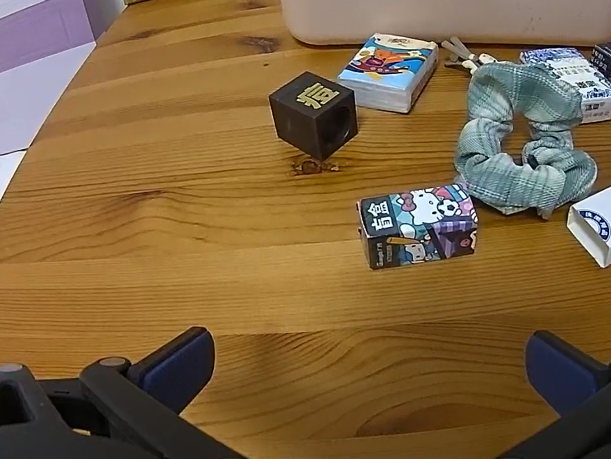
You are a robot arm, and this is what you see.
<question>What depth would a depth sensor at the camera report for the green scrunchie located at (556,175)? Give it in cm. Leave out the unit.</question>
<answer>21.8</answer>
<question>Work out how far the dark cube located at (312,109) is from the camera's viewpoint. Give it in cm. Leave out the unit.</question>
<answer>25.3</answer>
<question>How wide is the dark cube located at (312,109), for grasping purposes? Give it in cm. Leave out the unit.</question>
<answer>5.3</answer>
